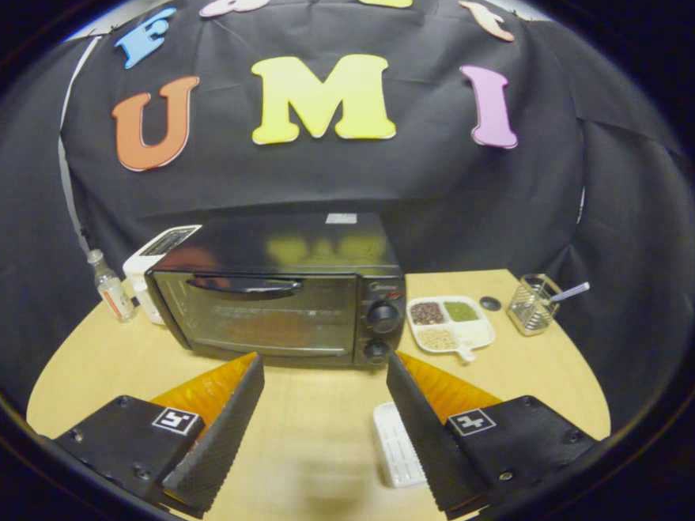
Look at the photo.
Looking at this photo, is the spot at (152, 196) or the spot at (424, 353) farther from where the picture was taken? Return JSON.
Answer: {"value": "spot at (152, 196)"}
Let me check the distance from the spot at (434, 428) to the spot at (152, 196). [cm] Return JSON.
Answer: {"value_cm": 79.0}
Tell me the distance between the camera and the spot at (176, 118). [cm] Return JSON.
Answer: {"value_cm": 45.8}
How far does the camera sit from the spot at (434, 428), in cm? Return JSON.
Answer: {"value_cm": 7.0}
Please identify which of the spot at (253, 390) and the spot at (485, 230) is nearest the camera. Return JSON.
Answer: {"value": "spot at (253, 390)"}
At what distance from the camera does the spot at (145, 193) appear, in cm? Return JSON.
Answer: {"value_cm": 52.4}
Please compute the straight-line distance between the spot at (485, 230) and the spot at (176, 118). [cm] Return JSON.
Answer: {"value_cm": 94.5}
